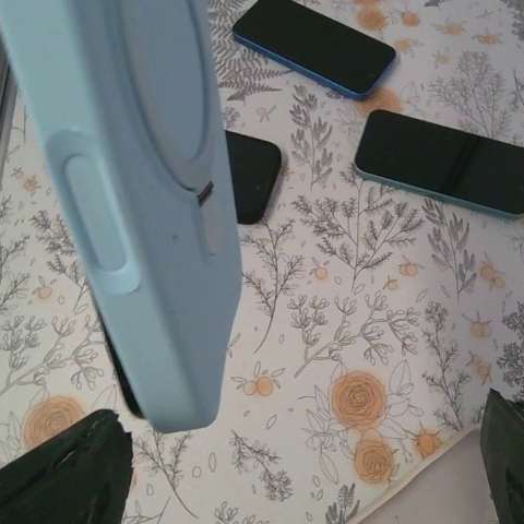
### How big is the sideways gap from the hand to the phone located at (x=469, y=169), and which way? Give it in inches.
right: 4.9 in

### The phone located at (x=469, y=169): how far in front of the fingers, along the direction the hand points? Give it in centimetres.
31.9 cm

